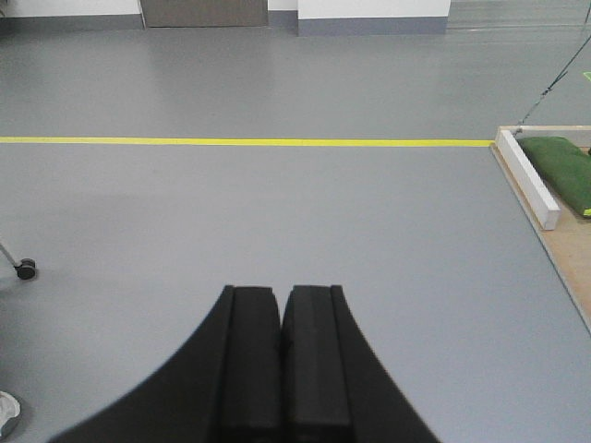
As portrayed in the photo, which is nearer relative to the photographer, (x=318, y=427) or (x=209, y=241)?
(x=318, y=427)

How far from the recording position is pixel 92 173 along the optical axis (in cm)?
184.0

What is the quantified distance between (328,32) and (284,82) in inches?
31.77

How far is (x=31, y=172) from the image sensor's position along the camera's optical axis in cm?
187.6

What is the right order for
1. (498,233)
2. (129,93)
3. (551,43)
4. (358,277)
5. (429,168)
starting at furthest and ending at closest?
(551,43), (129,93), (429,168), (498,233), (358,277)

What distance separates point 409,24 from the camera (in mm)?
2978

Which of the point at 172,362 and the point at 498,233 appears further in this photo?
the point at 498,233

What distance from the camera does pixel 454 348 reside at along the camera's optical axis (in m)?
1.098

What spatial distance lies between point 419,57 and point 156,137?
1.582 metres

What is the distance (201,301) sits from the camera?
1.260 m

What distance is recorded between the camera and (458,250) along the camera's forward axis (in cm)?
136.4

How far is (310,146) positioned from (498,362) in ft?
3.649

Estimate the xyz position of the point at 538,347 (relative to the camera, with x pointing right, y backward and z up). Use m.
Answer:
(0.599, -1.087, -0.353)

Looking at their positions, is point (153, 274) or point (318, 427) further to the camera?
point (153, 274)

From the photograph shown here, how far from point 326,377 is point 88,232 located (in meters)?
1.590

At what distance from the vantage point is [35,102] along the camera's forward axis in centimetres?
246.6

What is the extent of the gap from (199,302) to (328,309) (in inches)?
46.94

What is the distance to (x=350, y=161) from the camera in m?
1.801

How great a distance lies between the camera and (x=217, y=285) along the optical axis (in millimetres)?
1298

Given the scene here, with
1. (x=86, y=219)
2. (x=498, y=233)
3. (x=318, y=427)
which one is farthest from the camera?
(x=86, y=219)

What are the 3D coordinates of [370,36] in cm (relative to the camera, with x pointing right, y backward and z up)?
(56.0, -301.2, 106.5)

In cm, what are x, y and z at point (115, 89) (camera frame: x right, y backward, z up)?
(-94.5, -256.5, 61.3)
